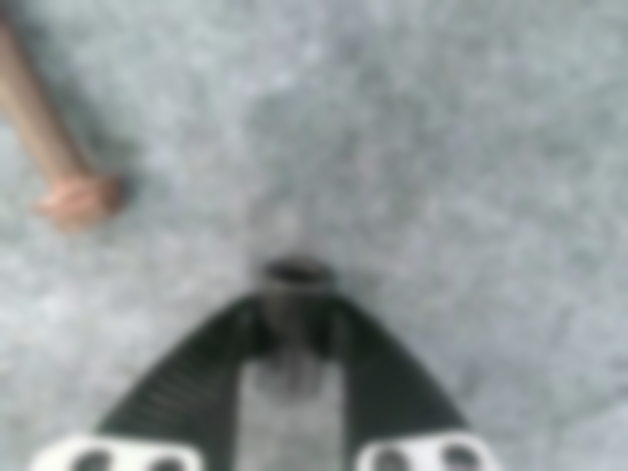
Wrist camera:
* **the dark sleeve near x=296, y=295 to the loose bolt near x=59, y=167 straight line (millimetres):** 59
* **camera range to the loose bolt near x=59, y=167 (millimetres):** 97
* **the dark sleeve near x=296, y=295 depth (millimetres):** 101
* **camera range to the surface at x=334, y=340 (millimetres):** 109
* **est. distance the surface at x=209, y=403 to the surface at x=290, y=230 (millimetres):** 45
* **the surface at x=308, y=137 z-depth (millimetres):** 105
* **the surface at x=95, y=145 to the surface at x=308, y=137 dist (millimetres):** 50
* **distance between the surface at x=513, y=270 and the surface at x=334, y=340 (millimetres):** 51
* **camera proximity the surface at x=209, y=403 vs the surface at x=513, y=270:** surface at x=209, y=403
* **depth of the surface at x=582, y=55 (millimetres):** 100
